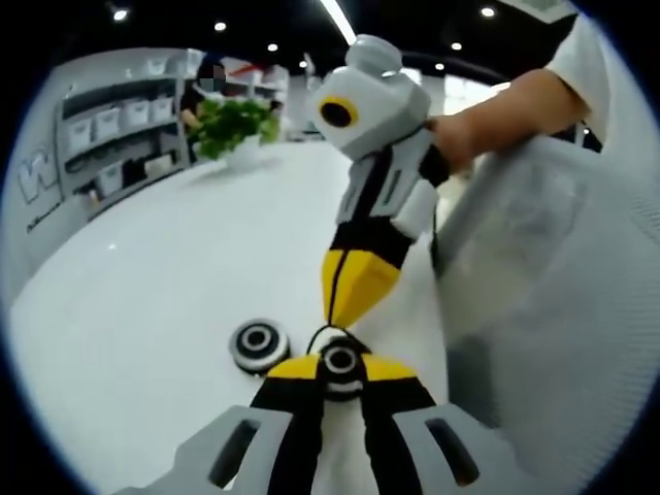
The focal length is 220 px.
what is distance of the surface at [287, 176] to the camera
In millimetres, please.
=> Around 585mm.
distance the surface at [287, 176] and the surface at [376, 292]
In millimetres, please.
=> Around 546mm.
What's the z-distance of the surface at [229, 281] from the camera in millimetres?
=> Around 216mm.
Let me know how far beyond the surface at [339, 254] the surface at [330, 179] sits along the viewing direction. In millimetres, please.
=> Around 399mm.
